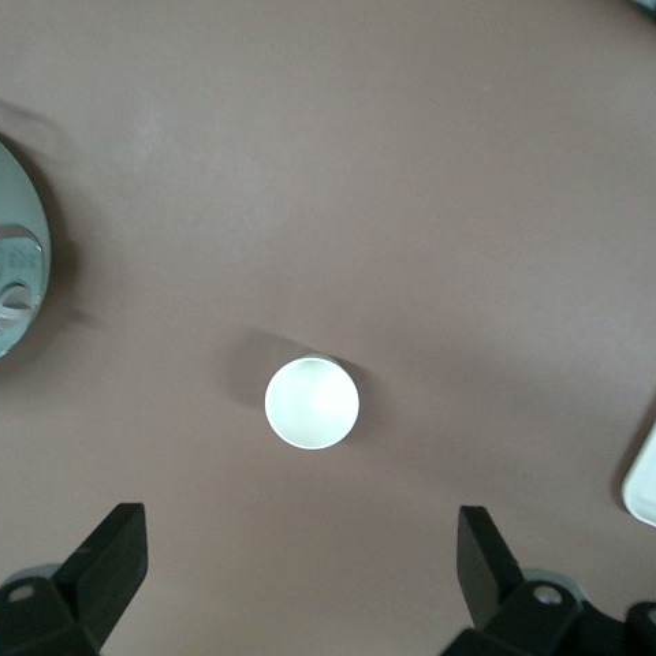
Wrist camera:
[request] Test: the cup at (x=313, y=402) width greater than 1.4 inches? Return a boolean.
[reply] True
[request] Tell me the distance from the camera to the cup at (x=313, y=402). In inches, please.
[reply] Approximately 17.7 inches
